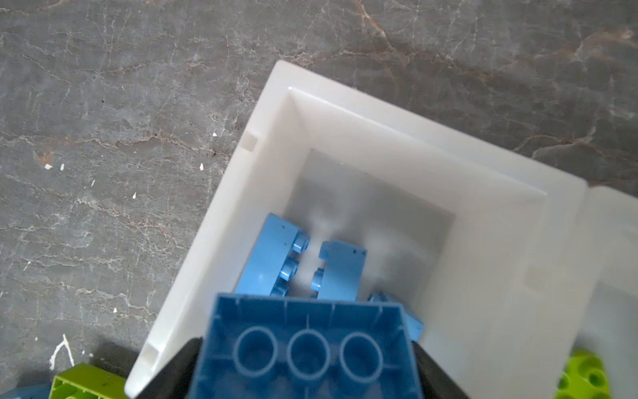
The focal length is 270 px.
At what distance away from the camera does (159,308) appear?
0.19 metres

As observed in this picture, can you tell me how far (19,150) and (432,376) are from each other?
332 millimetres

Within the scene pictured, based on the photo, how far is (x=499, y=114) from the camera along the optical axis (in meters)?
0.18

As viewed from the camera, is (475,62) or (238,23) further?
(238,23)

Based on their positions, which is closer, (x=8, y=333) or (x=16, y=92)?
(x=8, y=333)

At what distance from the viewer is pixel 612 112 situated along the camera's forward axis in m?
0.17

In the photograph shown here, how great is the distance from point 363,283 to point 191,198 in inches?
5.25

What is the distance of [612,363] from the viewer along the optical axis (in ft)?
0.49

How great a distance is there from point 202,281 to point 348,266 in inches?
2.81

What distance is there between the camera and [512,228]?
104 mm

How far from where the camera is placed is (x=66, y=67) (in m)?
0.22

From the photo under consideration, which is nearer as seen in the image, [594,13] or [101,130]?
[594,13]

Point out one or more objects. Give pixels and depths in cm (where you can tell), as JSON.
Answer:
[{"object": "blue bin", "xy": [394, 121], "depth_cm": 10.4}, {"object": "blue brick", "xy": [305, 353]}]

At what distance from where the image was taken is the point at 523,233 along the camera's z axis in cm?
9.7

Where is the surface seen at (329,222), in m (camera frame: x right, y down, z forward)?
(0.006, 0.014, 0.180)

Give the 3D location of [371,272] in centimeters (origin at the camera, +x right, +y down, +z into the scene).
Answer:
(3.3, 4.3, 17.3)

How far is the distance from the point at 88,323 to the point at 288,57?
238 millimetres

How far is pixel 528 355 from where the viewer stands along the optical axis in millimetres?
90
